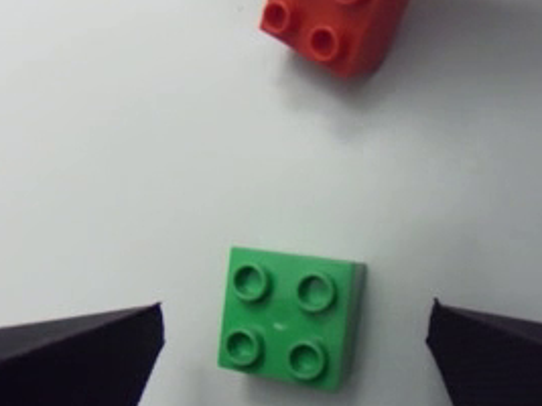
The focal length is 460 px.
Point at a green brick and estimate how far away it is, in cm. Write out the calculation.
Location: (289, 291)
Edges: (224, 309), (354, 328)
Size in pixels = √((354 - 224)² + (328 - 309)²) = 131 px
Physical size ≈ 3.2 cm
Depth = focal length · physical size / size in pixels = 460 · 3.2 / 131 = 11.2 cm
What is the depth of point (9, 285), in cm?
16.3
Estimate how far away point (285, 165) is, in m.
0.133
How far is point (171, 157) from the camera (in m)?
0.145
